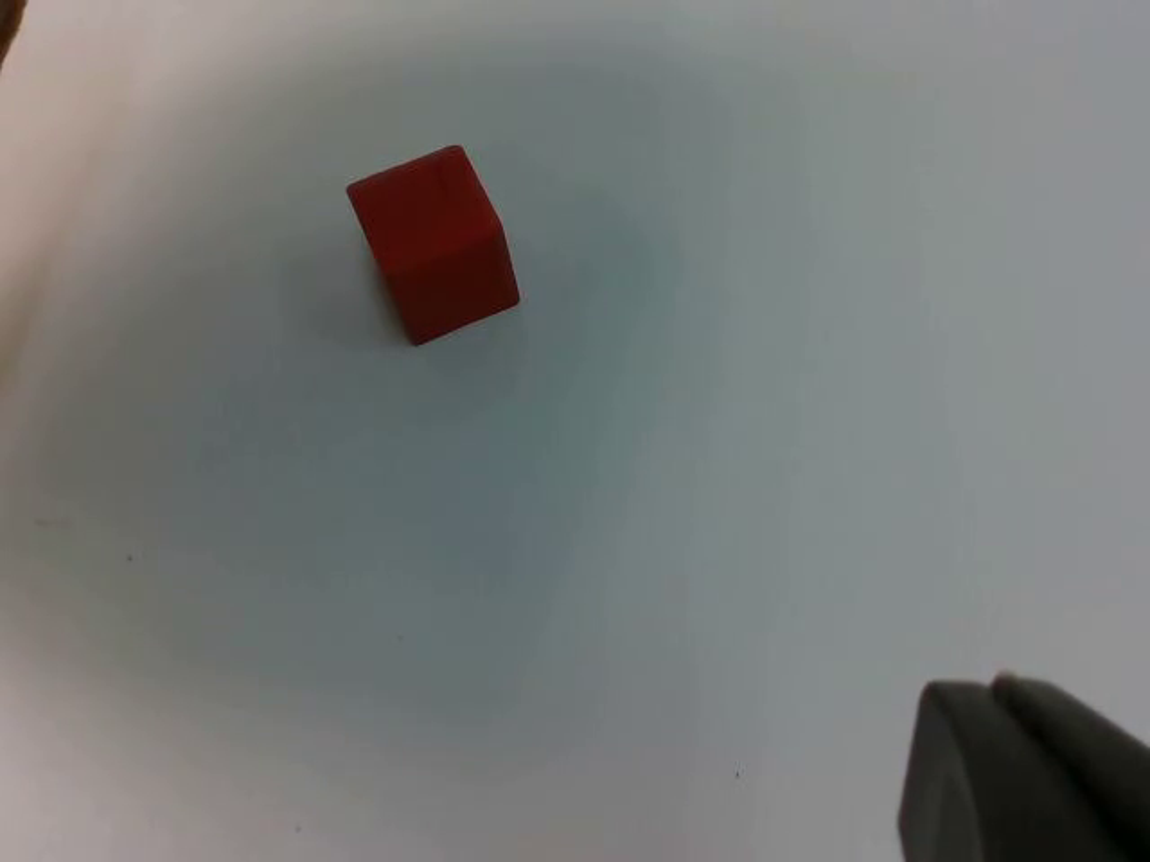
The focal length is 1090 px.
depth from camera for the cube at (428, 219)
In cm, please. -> 41.7 centimeters
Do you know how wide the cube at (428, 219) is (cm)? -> 4.9 centimeters
